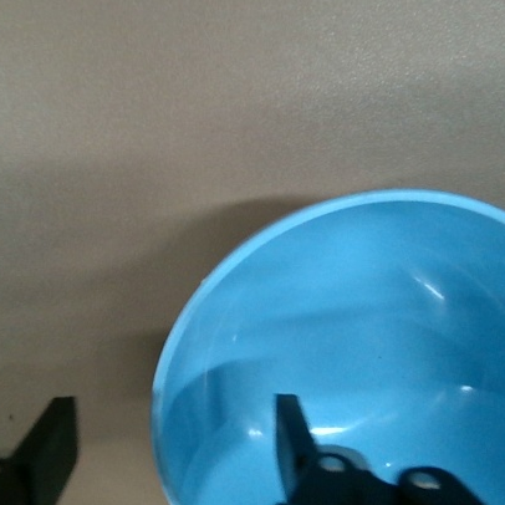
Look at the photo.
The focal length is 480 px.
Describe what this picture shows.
A shiny blue bowl sits on a plain beige-grey surface, with black gripper parts showing along the bottom of the view.
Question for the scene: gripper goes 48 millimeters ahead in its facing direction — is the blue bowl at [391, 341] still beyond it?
no
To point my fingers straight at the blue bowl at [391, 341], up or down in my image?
The gripper should go up.
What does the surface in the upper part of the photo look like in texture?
It is a beige-grey surface with a slightly grainy, softly shiny finish.
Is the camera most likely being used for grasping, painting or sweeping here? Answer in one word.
Grasping
